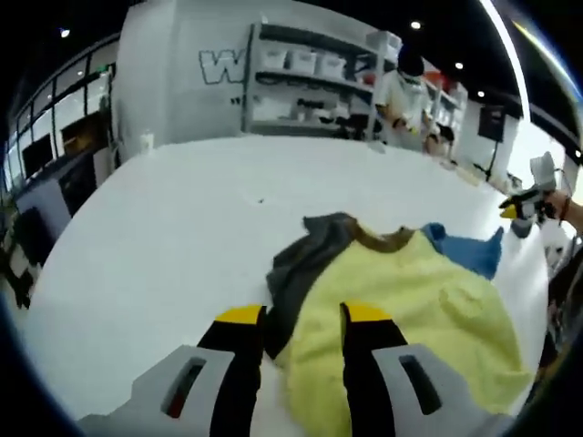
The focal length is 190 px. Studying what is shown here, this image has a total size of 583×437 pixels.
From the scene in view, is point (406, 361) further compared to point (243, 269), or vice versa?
point (243, 269)

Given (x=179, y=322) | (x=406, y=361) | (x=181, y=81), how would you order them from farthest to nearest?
(x=181, y=81)
(x=179, y=322)
(x=406, y=361)

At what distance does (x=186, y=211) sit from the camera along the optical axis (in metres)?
0.194

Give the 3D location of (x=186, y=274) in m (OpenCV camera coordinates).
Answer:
(-0.092, 0.047, 0.139)

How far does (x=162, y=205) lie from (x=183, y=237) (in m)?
0.073

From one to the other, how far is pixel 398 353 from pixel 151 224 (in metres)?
0.242

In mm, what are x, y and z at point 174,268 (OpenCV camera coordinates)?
(-107, 44, 142)

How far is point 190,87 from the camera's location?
90.6cm

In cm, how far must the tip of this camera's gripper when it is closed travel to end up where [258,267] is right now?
4.1

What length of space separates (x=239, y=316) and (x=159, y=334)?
82 millimetres

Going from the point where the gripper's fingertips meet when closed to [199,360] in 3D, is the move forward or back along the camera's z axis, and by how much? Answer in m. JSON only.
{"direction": "back", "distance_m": 0.075}

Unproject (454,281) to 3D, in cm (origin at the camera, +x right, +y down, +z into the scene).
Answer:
(15.4, 6.2, 13.3)

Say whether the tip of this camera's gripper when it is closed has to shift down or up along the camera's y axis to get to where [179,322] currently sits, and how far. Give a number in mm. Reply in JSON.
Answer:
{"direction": "down", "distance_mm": 27}

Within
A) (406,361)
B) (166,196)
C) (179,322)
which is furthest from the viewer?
(166,196)

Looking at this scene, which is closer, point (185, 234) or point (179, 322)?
point (179, 322)

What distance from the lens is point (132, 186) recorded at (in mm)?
231

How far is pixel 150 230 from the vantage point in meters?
0.169

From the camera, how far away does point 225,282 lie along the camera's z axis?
139 millimetres

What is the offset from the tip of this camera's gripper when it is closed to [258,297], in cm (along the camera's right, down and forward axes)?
(-2.5, 0.8, 0.9)

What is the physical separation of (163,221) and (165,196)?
0.177ft

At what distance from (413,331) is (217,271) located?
0.164m

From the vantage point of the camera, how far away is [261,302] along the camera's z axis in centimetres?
13.1

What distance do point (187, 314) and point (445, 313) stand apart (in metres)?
0.208

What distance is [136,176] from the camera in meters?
0.253

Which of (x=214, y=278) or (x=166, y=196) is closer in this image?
(x=214, y=278)

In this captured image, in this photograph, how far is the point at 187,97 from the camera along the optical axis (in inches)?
36.66

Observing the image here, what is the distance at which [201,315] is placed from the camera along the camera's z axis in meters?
0.116
